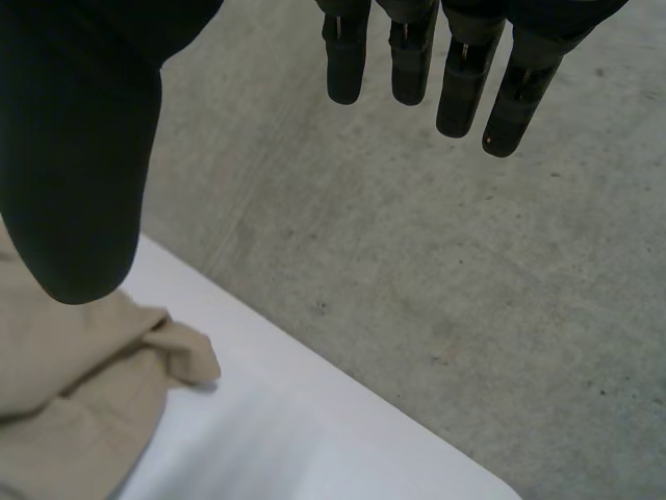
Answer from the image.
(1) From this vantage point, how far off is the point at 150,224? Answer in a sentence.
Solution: The camera is separated from the point at 150,224 by 74.5 centimetres.
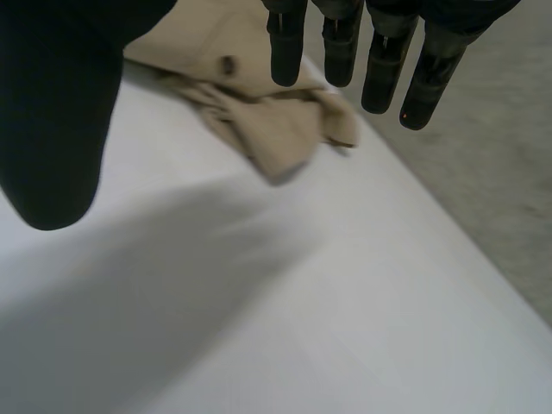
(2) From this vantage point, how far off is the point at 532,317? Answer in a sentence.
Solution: The camera is separated from the point at 532,317 by 58.3 centimetres.
